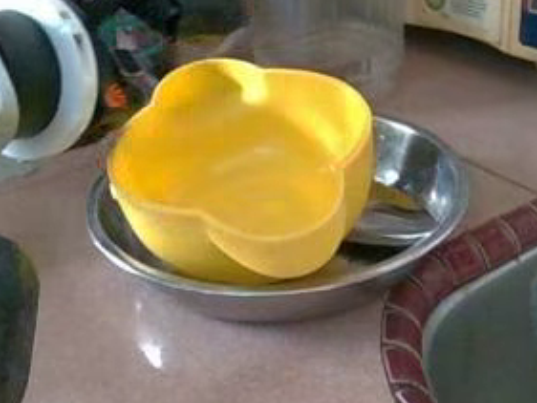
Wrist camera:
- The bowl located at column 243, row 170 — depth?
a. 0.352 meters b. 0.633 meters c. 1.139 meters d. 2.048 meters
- a.
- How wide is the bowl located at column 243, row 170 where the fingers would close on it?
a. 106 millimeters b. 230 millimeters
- a.
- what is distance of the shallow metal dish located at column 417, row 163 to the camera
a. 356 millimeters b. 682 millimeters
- a.
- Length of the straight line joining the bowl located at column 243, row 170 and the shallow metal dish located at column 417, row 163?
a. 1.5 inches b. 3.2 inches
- b.
